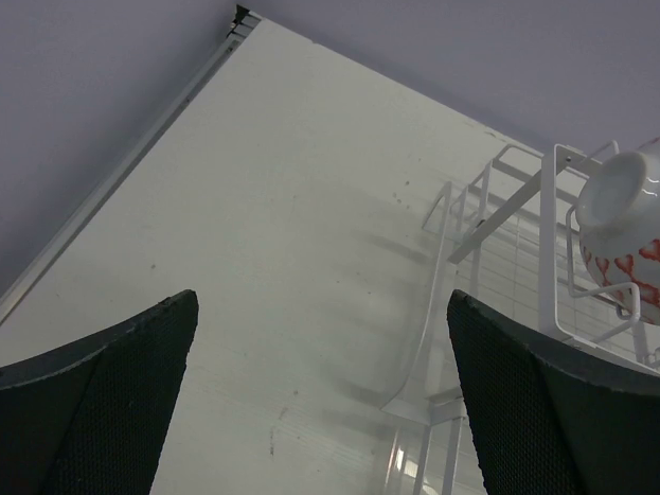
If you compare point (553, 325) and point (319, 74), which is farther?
point (319, 74)

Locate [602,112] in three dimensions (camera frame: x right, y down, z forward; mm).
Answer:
(429, -212, 635)

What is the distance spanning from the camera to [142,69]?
505 millimetres

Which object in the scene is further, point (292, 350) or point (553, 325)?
point (292, 350)

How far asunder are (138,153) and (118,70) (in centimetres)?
9.3

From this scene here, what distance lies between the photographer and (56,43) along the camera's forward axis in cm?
36.3

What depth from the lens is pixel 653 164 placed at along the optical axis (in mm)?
209

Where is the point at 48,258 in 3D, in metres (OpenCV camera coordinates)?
(-0.280, 0.011, 0.413)

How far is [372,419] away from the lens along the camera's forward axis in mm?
408

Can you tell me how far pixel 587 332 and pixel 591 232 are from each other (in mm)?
372

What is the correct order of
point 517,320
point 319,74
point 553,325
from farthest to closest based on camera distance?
point 319,74 → point 517,320 → point 553,325

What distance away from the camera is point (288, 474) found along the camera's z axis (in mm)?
366

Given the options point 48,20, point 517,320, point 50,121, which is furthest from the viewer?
point 517,320

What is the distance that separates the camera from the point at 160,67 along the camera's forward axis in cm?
54.2

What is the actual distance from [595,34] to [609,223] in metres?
0.489

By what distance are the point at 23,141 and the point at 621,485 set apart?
0.462 meters

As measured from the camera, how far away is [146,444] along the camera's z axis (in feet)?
0.369

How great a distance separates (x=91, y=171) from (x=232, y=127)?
17.6cm

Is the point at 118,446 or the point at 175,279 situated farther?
the point at 175,279

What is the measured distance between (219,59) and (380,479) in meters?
0.602

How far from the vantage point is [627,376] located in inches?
2.91

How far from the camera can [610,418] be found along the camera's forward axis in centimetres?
6.1

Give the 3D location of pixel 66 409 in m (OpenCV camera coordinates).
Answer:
(-0.051, 0.031, 0.080)
